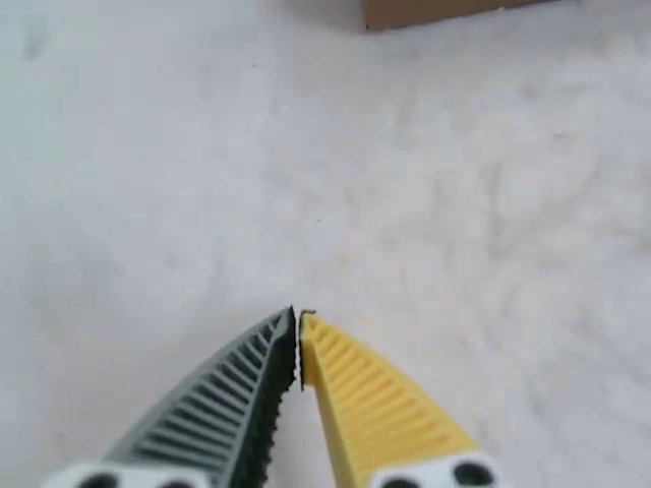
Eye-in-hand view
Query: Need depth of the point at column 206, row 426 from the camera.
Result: Roughly 8.8 cm.
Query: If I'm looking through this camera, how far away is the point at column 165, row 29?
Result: 21.3 cm.
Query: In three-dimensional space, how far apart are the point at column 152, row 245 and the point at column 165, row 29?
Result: ~10.8 cm
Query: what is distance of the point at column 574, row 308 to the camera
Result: Looks like 14.6 cm.
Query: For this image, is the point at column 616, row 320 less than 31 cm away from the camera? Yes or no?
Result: Yes
